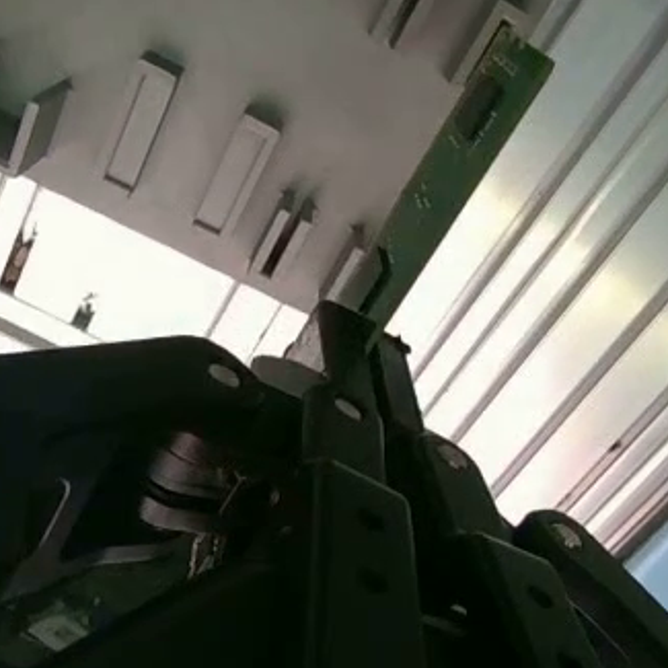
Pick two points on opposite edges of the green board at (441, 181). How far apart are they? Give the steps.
Actual size ≈ 6.0 cm
Endpoints: (361, 308), (528, 45)
Apparent size = sqrt((528 - 361)^2 + (308 - 45)^2) = 312 px
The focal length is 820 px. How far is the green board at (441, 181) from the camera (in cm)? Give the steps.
Depth = focal length * actual size / apparent size = 820 * 6.0 / 312 = 15.8 cm
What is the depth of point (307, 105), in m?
0.342
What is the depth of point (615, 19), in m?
0.327
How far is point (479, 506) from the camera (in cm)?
12.1
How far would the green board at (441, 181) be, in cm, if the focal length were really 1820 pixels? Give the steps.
Depth = focal length * actual size / apparent size = 1820 * 6.0 / 312 = 35.0 cm
